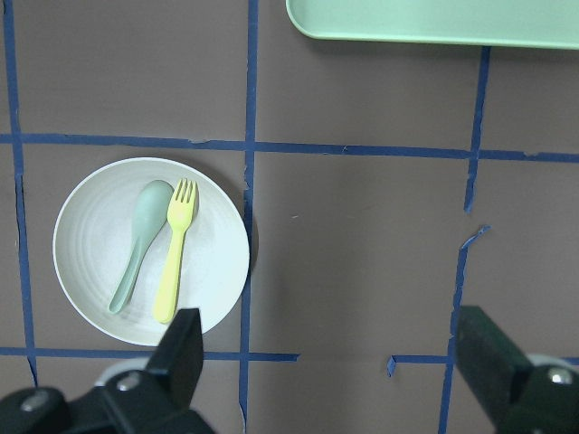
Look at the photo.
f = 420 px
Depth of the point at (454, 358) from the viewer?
approximately 50.7 cm
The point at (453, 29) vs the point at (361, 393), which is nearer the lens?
the point at (453, 29)
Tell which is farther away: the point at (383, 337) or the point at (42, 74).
the point at (383, 337)
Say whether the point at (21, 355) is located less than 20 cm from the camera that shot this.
nope
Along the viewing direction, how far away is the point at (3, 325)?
approximately 46.7 cm
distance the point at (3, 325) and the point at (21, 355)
approximately 4.0 cm
